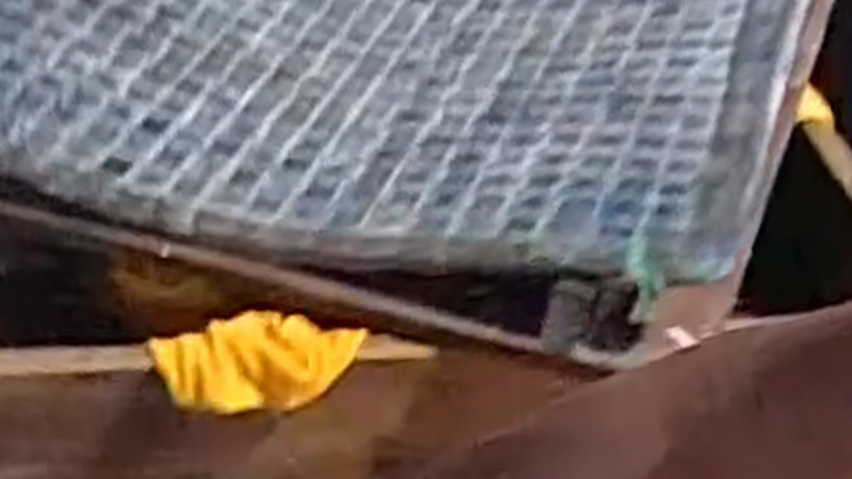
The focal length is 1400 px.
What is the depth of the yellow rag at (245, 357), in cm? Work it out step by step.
Edges: (148, 351), (369, 336)
Real size ≈ 10.8 cm
Size in pixels = √((369 − 148)² + (351 − 336)²) = 222 px
Distance from the camera = focal length × real size / size in pixels = 1400 × 10.8 / 222 = 68.1 cm
